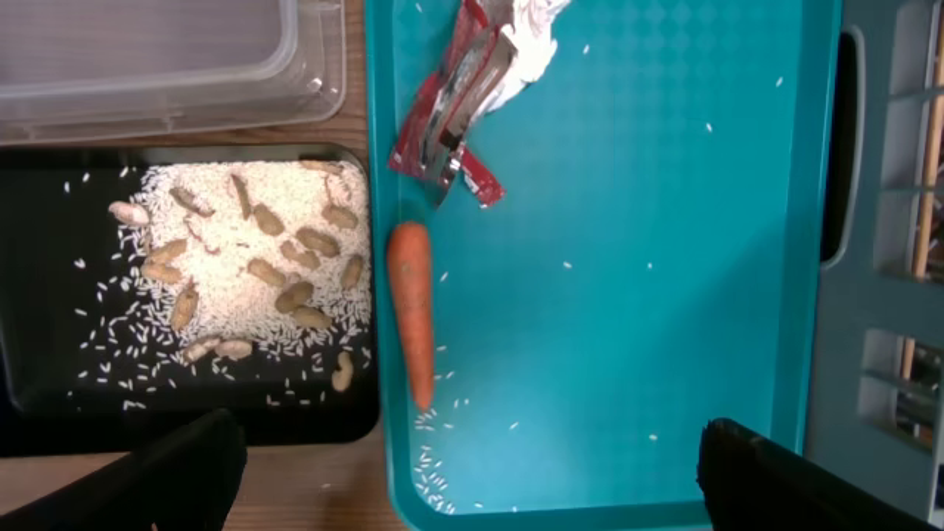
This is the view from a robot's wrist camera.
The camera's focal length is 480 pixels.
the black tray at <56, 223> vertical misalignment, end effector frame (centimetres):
down 3.8
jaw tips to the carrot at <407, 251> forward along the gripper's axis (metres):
0.200
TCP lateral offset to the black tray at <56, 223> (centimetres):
left 27.1
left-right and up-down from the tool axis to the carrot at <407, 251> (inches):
left 1.6, down 2.0
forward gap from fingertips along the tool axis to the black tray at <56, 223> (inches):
8.6
